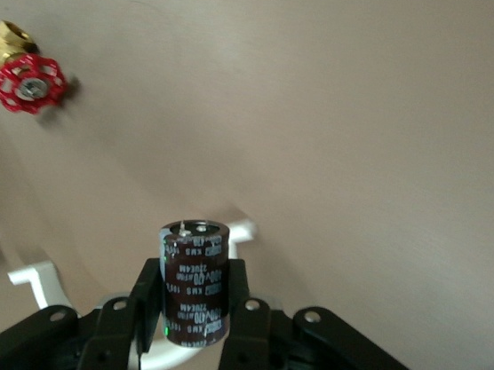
If I exchange the positions of the electrolytic capacitor and the red-handled valve, which way does the electrolytic capacitor travel in this photo, left or right? left
Would the electrolytic capacitor take up less of the picture if it were relocated to the red-handled valve's position? yes
Suppose the picture is rotated 270 degrees counterclockwise. Is the red-handled valve then in the bottom or top half? top
If a horizontal line swept down the image from its top edge, which would it touch first, the red-handled valve or the electrolytic capacitor? the red-handled valve
Would an on-camera flash light the electrolytic capacitor less strongly than the red-handled valve? no
Scanning this photo from top to bottom, which of the red-handled valve or the electrolytic capacitor do you reach last? the electrolytic capacitor
